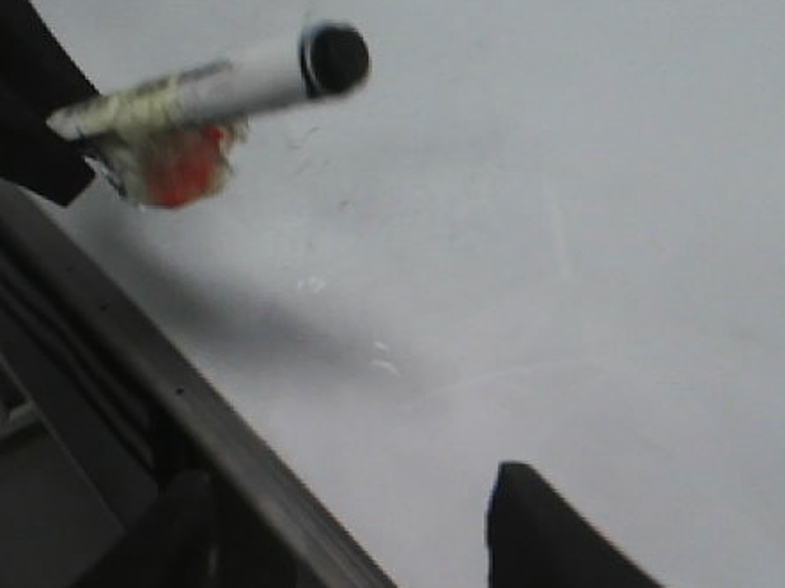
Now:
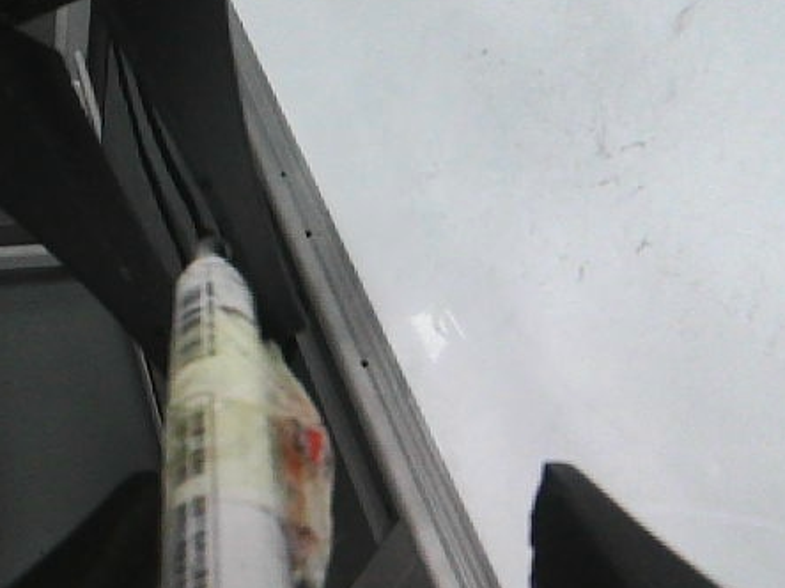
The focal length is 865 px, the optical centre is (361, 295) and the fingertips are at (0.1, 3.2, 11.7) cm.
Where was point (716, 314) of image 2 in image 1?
[409, 234]
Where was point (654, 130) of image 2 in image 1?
[320, 116]
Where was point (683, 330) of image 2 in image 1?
[393, 257]
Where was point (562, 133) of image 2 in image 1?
[260, 145]
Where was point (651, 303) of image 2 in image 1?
[363, 246]
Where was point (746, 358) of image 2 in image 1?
[439, 257]
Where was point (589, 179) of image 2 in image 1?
[289, 173]
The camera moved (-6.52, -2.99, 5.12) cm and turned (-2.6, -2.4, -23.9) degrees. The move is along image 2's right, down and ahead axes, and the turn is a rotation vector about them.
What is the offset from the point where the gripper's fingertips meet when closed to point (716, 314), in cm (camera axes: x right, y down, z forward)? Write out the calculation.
In image 1: (409, 234)
Lens distortion: small
Corrected for the turn = (409, 234) rotated by (2.6, 2.4, 23.9) degrees = (474, 228)
Disparity in x = 474 − 716 = -242 px
Pixels from centre = 474 − 361 = 113 px
Depth = (focal length × move right − pixels from centre × move ahead) / disparity = (865 × (-6.52) − 113 × 5.12) / (-242) = (-5639.8 − 578.56) / (-242) = -6218.36 / (-242) = 25.7 cm
Right of the camera = (x − centre x) × depth / focal length = (716 − 361) × 25.7 / 865 = 10.5 cm
Down from the camera = (y − centre y) × depth / focal length = (314 − 295) × 25.7 / 865 = 0.6 cm
Offset = (right, down, depth) − fingertips = (10.5, 0.6, 25.7) − (0.1, 3.2, 11.7) = (10.4, -2.6, 14.0) cm
Is that point where the fingertips would close? no
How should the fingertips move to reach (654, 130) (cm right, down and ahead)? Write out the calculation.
In image 1: (320, 116)
Lens distortion: small
Corrected for the turn = (320, 116) rotated by (2.6, 2.4, 23.9) degrees = (440, 82)
Disparity in x = 440 − 654 = -214 px
Pixels from centre = 440 − 361 = 79 px
Depth = (focal length × move right − pixels from centre × move ahead) / disparity = (865 × (-6.52) − 79 × 5.12) / (-214) = (-5639.8 − 404.48) / (-214) = -6044.28 / (-214) = 28.2 cm
Right of the camera = (x − centre x) × depth / focal length = (654 − 361) × 28.2 / 865 = 9.6 cm
Down from the camera = (y − centre y) × depth / focal length = (130 − 295) × 28.2 / 865 = -5.4 cm
Offset = (right, down, depth) − fingertips = (9.6, -5.4, 28.2) − (0.1, 3.2, 11.7) = (9.5, -8.6, 16.5) cm
Is that point where the fingertips would close? no
